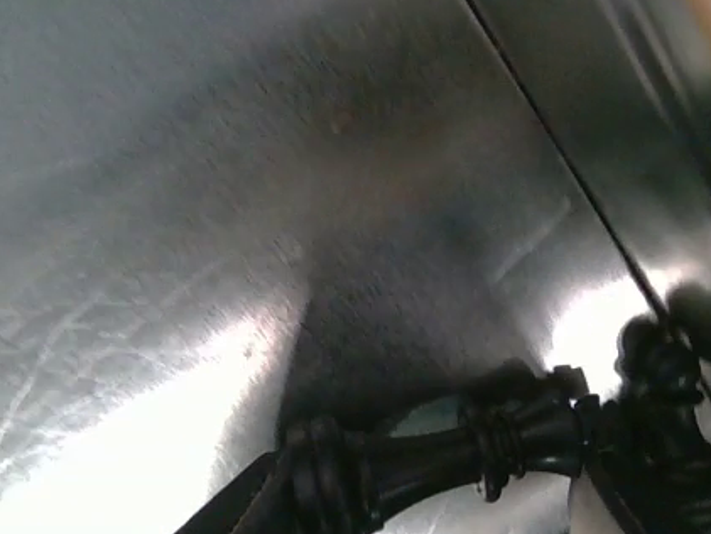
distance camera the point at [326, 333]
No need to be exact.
about 9 centimeters
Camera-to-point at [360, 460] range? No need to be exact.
about 9 centimeters
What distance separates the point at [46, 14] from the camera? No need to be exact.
about 8 centimeters
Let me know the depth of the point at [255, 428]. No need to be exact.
about 10 centimeters
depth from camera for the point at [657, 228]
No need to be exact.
about 8 centimeters
